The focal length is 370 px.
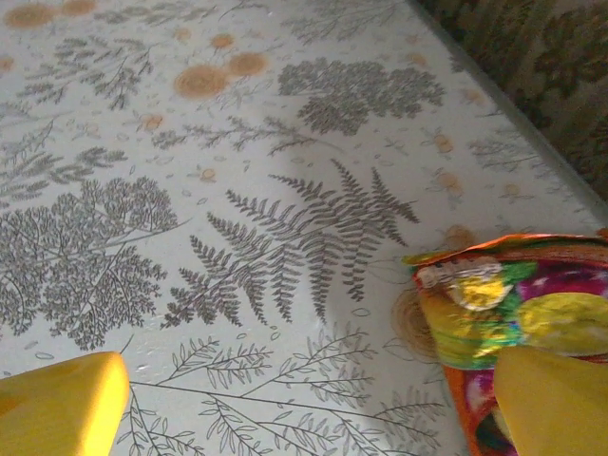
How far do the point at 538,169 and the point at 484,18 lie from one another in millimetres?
196

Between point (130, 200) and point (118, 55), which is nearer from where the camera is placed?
point (130, 200)

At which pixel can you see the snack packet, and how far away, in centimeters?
(518, 304), 17.5 centimeters

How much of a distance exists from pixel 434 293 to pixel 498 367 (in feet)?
0.296

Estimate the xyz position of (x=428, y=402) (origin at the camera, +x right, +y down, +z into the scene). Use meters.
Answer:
(0.058, 0.083, 0.175)

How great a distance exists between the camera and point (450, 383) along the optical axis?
16.9 cm

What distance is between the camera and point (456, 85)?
298 millimetres

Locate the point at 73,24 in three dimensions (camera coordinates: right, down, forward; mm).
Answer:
(-204, -178, 321)

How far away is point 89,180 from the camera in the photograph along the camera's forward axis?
0.770 feet

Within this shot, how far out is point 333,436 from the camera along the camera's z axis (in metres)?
0.166

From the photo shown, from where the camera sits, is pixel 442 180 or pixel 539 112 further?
pixel 539 112

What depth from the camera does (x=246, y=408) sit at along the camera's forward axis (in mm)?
170

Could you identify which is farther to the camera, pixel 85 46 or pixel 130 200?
pixel 85 46

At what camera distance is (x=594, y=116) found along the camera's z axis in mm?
283

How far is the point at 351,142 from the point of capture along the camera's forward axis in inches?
10.29

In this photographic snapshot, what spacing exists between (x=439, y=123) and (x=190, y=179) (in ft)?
0.600

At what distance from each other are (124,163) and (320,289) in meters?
0.153

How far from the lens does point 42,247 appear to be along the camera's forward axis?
20.8cm
